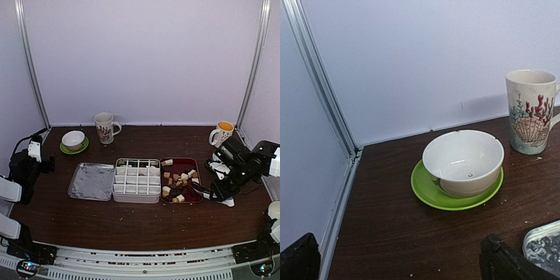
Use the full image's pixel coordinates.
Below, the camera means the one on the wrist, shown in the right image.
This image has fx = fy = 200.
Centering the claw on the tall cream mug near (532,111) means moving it two hundred eleven millimetres right and thirty-one millimetres up.
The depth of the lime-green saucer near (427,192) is two hundred ninety-three millimetres.
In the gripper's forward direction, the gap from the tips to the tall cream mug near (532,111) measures one hundred ninety-six millimetres.
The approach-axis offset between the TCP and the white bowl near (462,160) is two hundred thirteen millimetres.
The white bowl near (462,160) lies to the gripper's right.
